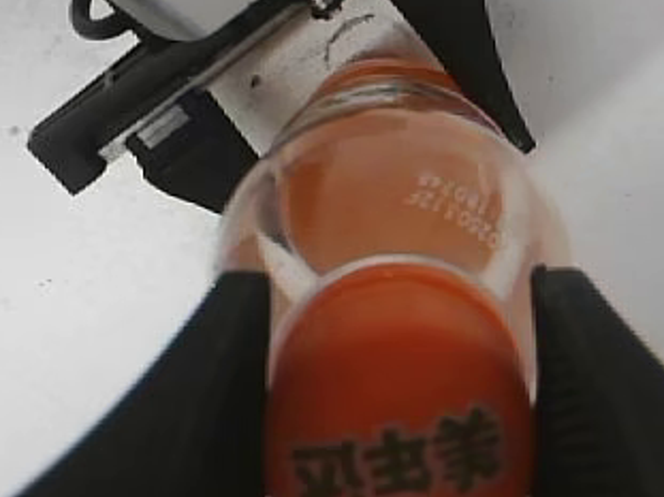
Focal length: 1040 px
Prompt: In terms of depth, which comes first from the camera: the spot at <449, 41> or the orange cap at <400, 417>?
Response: I'd say the orange cap at <400, 417>.

